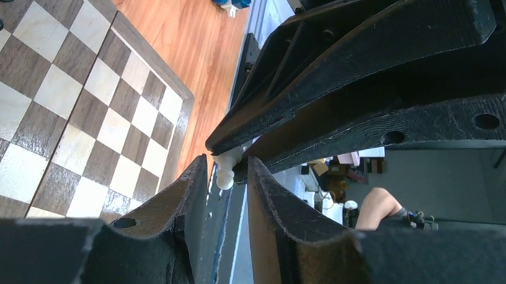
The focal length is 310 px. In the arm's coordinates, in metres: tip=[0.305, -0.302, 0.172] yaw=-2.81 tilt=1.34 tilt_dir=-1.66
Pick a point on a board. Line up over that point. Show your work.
Board: at (51, 143)
Going straight down, the gripper lands at: (51, 166)
Error right in the picture ~ -0.002 m
Error up in the picture ~ 0.016 m
Picture right, in the arm's axes = (cos(yaw), sin(yaw)) = (cos(-2.81), sin(-2.81)) = (-0.946, -0.326)
Picture up, in the arm's axes = (-sin(yaw), cos(yaw)) = (0.326, -0.946)
Move = error right * picture right + error up * picture up = -0.002 * (-0.946, -0.326) + 0.016 * (0.326, -0.946) = (0.007, -0.014) m
New position = tip + move = (0.305, -0.302) + (0.007, -0.014) = (0.312, -0.316) m
Distance to move = sqrt(0.007**2 + (-0.014)**2) = 0.016 m
Lined up before the move (within 0.02 m)? 0.016 < 0.02, so yes
